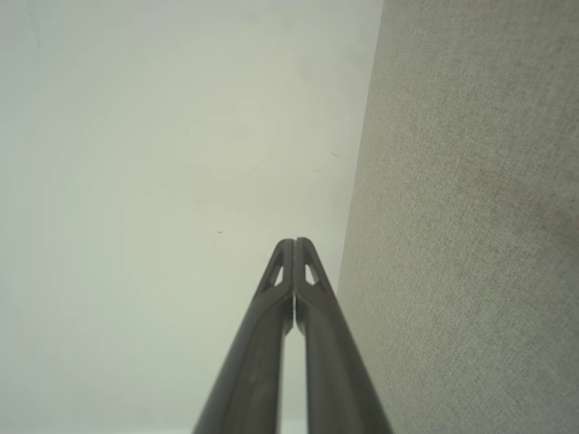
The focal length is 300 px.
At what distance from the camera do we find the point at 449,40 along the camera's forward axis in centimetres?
21.0

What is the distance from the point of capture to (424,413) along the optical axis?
21.8 centimetres

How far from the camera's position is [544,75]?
0.438 feet

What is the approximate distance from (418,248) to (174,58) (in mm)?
414

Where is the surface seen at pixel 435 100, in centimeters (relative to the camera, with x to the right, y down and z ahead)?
(11.1, -8.9, 22.5)

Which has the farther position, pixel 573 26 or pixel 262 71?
pixel 262 71

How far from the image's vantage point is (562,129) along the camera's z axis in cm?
12.5

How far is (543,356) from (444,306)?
2.98 inches

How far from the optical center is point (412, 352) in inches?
9.47

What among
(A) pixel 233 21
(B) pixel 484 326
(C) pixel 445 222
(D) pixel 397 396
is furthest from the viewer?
(A) pixel 233 21

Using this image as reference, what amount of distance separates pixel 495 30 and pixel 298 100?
330mm

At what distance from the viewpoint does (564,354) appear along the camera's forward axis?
0.116 meters

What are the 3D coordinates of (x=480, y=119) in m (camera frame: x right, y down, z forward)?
(0.116, -0.059, 0.175)

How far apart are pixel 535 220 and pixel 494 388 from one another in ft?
0.321

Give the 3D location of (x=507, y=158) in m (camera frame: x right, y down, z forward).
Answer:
(0.117, -0.032, 0.153)

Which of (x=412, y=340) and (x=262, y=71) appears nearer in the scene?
(x=412, y=340)

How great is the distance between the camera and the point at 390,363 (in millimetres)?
279

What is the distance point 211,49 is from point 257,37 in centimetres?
6.6

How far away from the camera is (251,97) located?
45.8 cm

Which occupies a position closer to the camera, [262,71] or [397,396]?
[397,396]

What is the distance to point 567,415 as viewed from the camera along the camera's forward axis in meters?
0.112

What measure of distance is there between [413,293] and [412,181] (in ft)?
0.321

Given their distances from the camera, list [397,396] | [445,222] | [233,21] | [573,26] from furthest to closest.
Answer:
[233,21] → [397,396] → [445,222] → [573,26]
